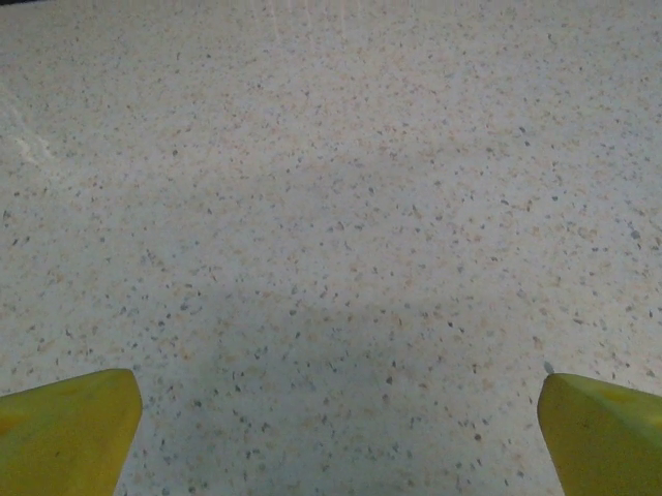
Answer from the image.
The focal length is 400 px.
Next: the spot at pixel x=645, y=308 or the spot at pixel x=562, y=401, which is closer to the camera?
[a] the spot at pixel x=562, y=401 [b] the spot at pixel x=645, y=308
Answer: [a]
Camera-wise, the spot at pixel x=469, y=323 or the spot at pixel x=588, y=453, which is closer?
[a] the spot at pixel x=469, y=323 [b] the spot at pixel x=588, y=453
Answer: [b]
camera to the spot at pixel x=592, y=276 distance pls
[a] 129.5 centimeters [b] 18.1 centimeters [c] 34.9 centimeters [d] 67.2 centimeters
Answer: [b]
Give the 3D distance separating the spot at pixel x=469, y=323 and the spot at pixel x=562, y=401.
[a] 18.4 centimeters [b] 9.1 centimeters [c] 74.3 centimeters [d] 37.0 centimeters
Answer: [b]
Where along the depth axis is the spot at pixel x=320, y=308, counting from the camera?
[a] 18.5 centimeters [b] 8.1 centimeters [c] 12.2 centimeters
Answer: [a]
